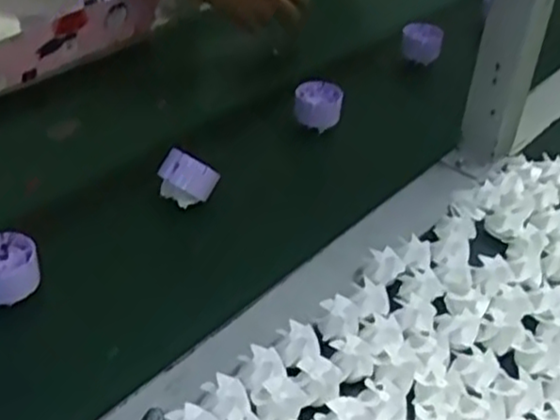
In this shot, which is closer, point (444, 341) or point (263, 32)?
point (444, 341)

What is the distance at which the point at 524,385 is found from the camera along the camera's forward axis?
0.454 metres

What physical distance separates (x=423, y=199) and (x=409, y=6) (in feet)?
1.136

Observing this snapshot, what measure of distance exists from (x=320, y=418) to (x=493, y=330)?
5.51 inches

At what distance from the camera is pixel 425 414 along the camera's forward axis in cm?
43.8

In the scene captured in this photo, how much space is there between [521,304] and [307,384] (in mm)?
174

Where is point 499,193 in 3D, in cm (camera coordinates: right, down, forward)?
(18.7, -1.4, 61.2)

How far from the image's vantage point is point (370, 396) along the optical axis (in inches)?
17.43

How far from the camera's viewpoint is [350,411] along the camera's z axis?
43.2 centimetres

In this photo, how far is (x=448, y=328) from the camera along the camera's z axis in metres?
0.493

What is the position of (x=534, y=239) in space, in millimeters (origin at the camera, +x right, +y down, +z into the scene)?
(199, 23, 562)

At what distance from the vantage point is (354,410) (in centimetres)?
43.6

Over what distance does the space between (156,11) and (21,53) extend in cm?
21.1

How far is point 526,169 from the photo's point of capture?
2.108ft

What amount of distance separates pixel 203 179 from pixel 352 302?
0.179 meters

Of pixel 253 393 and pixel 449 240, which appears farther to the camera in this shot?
pixel 449 240

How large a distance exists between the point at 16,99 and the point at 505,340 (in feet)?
1.625

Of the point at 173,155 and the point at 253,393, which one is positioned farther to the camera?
the point at 173,155

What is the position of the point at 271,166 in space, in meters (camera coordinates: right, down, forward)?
(-0.009, -0.048, 0.790)

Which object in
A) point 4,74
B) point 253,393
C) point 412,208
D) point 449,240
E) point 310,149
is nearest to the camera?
point 253,393

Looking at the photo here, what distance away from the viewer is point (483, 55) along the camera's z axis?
0.642 m

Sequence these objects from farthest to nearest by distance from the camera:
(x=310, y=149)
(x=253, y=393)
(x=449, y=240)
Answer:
(x=310, y=149) > (x=449, y=240) > (x=253, y=393)

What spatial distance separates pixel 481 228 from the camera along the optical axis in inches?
23.47
